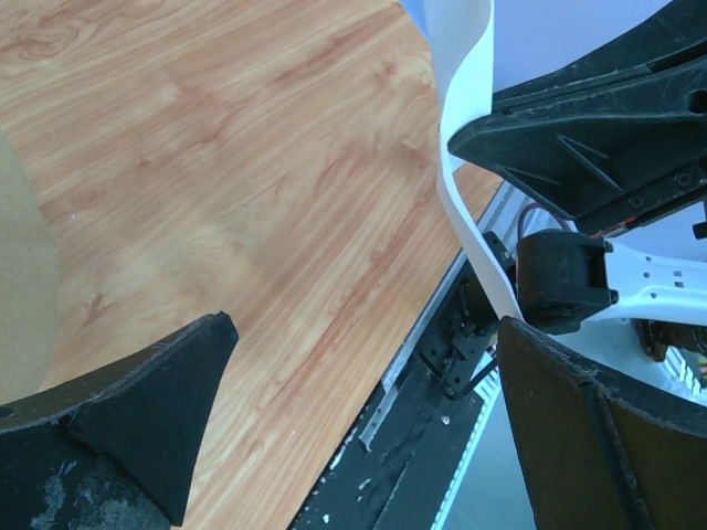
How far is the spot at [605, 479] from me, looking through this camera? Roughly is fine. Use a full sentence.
The distance between the lens and the spot at [605, 479] is 8 cm.
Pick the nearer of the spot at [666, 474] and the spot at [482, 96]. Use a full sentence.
In the depth comparison of the spot at [666, 474] and the spot at [482, 96], the closer one is the spot at [666, 474].
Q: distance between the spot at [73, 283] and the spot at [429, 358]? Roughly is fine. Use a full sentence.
The vector from the spot at [73, 283] to the spot at [429, 358] has a length of 31 cm.
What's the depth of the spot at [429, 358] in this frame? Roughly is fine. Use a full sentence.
The range from the camera to the spot at [429, 358] is 46 cm.
